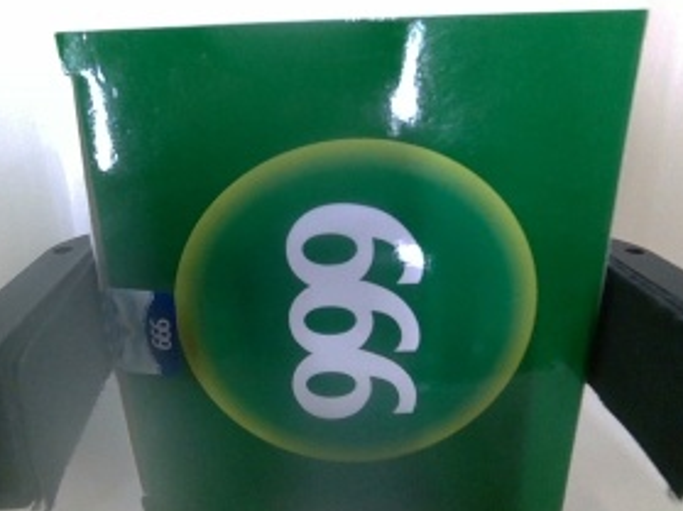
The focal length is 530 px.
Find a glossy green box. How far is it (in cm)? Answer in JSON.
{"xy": [353, 169], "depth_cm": 7.1}
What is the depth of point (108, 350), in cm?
8.7
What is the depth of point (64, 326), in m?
0.07
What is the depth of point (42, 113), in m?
0.16
